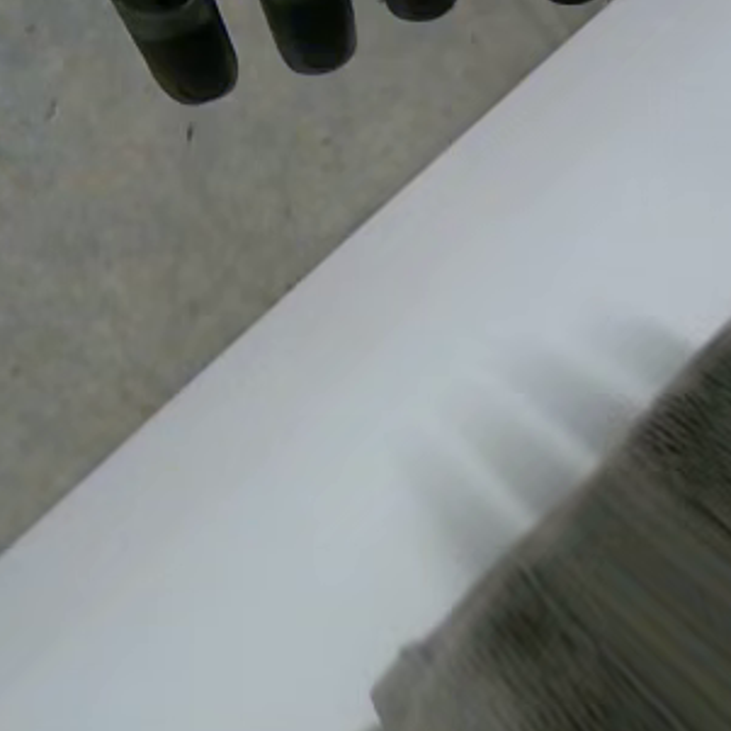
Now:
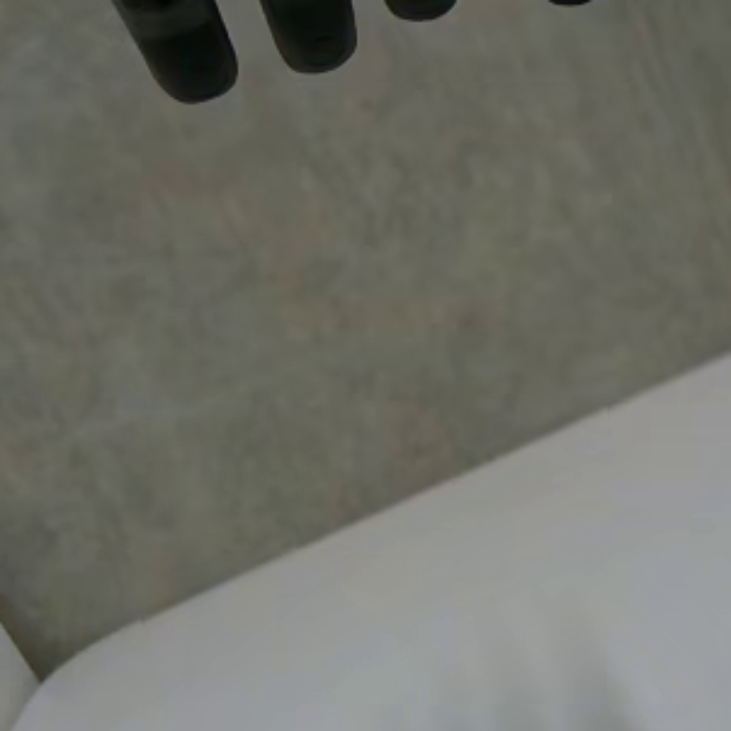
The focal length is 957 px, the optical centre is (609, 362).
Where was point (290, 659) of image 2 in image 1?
[106, 611]
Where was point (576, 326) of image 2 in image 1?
[332, 96]
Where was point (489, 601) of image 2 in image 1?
[321, 460]
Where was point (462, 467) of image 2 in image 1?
[257, 310]
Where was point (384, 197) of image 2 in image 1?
out of view
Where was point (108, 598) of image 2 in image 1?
out of view
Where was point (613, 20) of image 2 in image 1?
out of view
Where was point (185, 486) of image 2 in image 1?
out of view
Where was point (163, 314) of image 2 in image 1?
out of view
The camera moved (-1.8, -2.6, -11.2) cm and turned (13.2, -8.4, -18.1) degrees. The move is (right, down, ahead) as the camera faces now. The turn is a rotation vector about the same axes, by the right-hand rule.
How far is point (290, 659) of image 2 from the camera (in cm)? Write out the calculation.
Same point in image 1: (106, 611)
Lens distortion: small
Corrected for the turn = (106, 611) rotated by (-13.2, 8.4, 18.1) degrees = (160, 681)
Parallax in x = 160 - 290 = -130 px
Pixels from centre = 160 - 609 = -449 px
Depth = (focal length × move right - pixels from centre × move ahead) / parallax = (957 × (-1.8) - (-449) × (-11.2)) / (-130) = (-1722.6 - 5028.8) / (-130) = -6751.4 / (-130) = 51.9 cm
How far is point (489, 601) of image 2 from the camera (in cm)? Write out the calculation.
Same point in image 1: (321, 460)
Lens distortion: small
Corrected for the turn = (321, 460) rotated by (-13.2, 8.4, 18.1) degrees = (408, 606)
Parallax in x = 408 - 489 = -81 px
Pixels from centre = 408 - 609 = -201 px
Depth = (focal length × move right - pixels from centre × move ahead) / parallax = (957 × (-1.8) - (-201) × (-11.2)) / (-81) = (-1722.6 - 2251.2) / (-81) = -3973.8 / (-81) = 49.1 cm
